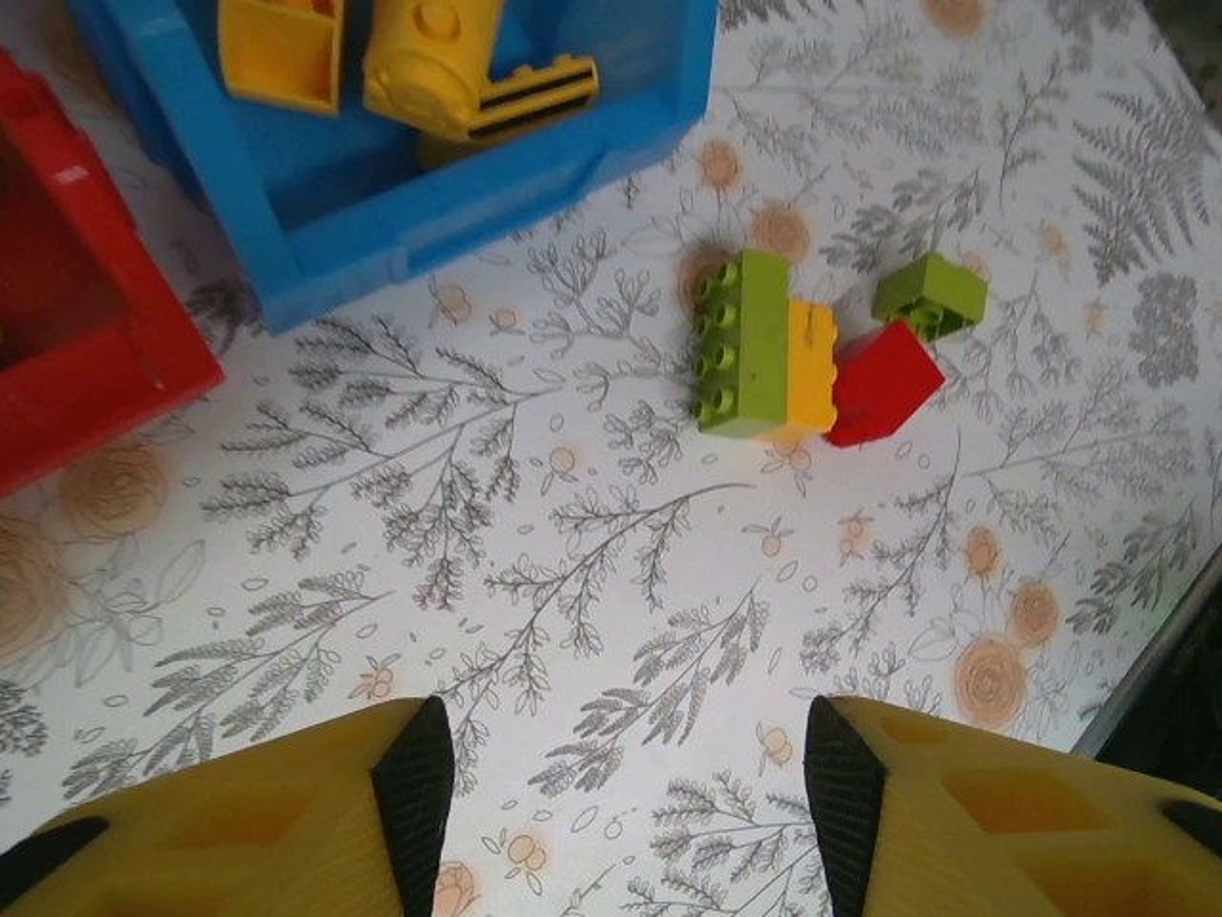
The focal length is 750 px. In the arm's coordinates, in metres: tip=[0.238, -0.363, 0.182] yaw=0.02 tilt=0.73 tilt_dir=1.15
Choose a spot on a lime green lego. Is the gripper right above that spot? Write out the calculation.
Lime green lego: at (936, 295)
Spot straight below the gripper: (453, 656)
Offset right in the picture ≈ 0.182 m
Offset up in the picture ≈ 0.136 m
Picture right, in the arm's axes = (cos(yaw), sin(yaw)) = (cos(0.02), sin(0.02)) = (1.000, 0.020)
Picture up, in the arm's axes = (-sin(yaw), cos(yaw)) = (-0.020, 1.000)
Move = offset right × picture right + offset up × picture up = 0.182 × (1.000, 0.020) + 0.136 × (-0.020, 1.000) = (0.179, 0.140) m
New position = tip + move = (0.238, -0.363) + (0.179, 0.140) = (0.417, -0.223) m
Length of the move = √(0.179² + 0.140²) = 0.227 m
Lined up (within 0.02 m)? 0.227 ≥ 0.02, so no
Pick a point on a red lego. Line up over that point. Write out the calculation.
Red lego: at (888, 377)
Spot straight below the gripper: (453, 656)
Offset right in the picture ≈ 0.156 m
Offset up in the picture ≈ 0.100 m
Picture right, in the arm's axes = (cos(yaw), sin(yaw)) = (cos(0.02), sin(0.02)) = (1.000, 0.020)
Picture up, in the arm's axes = (-sin(yaw), cos(yaw)) = (-0.020, 1.000)
Move = offset right × picture right + offset up × picture up = 0.156 × (1.000, 0.020) + 0.100 × (-0.020, 1.000) = (0.154, 0.103) m
New position = tip + move = (0.238, -0.363) + (0.154, 0.103) = (0.392, -0.260) m
Length of the move = √(0.154² + 0.103²) = 0.185 m
Lined up to begin with (within 0.02 m)? 0.185 ≥ 0.02, so no
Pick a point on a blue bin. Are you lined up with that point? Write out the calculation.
Blue bin: at (371, 218)
Spot straight below the gripper: (453, 656)
Offset right in the picture ≈ -0.034 m
Offset up in the picture ≈ 0.120 m
Picture right, in the arm's axes = (cos(yaw), sin(yaw)) = (cos(0.02), sin(0.02)) = (1.000, 0.020)
Picture up, in the arm's axes = (-sin(yaw), cos(yaw)) = (-0.020, 1.000)
Move = offset right × picture right + offset up × picture up = -0.034 × (1.000, 0.020) + 0.120 × (-0.020, 1.000) = (-0.036, 0.119) m
New position = tip + move = (0.238, -0.363) + (-0.036, 0.119) = (0.202, -0.244) m
Length of the move = √((-0.036)² + 0.119²) = 0.124 m
Lined up (within 0.02 m)? 0.124 ≥ 0.02, so no
